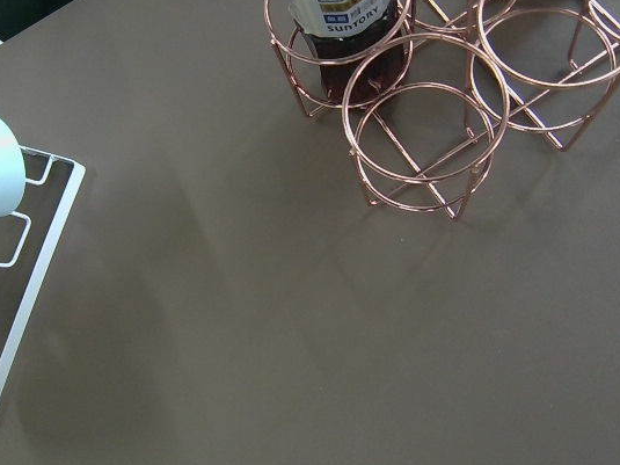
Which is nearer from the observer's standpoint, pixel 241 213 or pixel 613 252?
pixel 613 252

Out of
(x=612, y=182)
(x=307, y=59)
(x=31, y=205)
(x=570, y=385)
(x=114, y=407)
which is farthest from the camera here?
(x=31, y=205)

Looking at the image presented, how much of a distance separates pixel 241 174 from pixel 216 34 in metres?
0.131

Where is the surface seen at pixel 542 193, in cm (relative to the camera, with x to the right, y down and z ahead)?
(16.2, -2.7, 38.1)

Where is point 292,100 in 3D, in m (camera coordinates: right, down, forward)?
(-0.014, -0.106, 0.432)

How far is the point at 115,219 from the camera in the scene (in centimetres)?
43.8

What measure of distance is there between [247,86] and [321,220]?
0.132 metres

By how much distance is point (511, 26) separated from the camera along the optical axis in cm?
41.1

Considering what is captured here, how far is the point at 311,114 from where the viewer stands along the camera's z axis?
424 mm

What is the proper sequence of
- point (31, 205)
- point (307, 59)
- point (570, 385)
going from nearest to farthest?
1. point (307, 59)
2. point (570, 385)
3. point (31, 205)

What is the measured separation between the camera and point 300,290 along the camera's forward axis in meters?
0.397

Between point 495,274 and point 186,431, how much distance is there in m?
0.247

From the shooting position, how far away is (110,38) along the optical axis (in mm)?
478

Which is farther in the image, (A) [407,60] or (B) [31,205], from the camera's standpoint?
(B) [31,205]

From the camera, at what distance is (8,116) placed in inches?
18.90

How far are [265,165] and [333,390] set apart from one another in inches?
6.97

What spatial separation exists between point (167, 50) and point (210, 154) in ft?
0.357

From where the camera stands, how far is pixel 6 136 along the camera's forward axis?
35.1 centimetres

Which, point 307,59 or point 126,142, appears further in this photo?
point 126,142

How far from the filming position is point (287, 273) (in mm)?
402

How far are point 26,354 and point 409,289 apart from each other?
0.307 meters

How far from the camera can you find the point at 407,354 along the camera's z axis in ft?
1.225

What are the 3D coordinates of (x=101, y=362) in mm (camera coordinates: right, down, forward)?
(-161, 101, 413)
